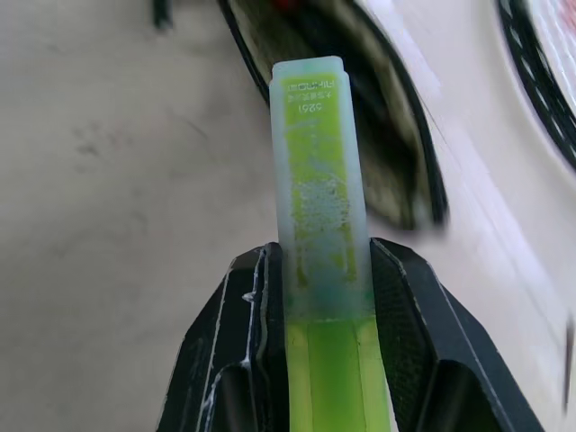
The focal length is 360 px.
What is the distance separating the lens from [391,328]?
75 mm

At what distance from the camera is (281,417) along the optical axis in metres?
0.063

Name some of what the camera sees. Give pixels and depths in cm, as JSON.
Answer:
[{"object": "highlighter", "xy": [317, 189], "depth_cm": 9.5}]

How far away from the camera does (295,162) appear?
0.097 m

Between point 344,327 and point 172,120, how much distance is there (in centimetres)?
11.0

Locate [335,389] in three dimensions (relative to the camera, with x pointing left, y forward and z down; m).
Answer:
(-0.012, 0.083, 0.041)

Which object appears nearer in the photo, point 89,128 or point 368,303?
point 368,303

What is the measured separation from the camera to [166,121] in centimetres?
14.7

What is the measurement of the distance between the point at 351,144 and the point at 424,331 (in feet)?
0.187

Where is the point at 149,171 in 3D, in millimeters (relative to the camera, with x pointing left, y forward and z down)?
(53, 140, -18)

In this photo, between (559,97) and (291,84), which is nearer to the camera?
(291,84)

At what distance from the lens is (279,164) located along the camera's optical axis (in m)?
0.099

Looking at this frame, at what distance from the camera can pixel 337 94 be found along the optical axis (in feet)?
0.339

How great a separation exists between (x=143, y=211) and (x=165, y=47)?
0.074 metres

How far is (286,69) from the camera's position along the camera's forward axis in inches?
4.24

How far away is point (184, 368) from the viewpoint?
58mm

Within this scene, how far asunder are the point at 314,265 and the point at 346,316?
1.4 cm

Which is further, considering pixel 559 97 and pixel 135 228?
pixel 559 97
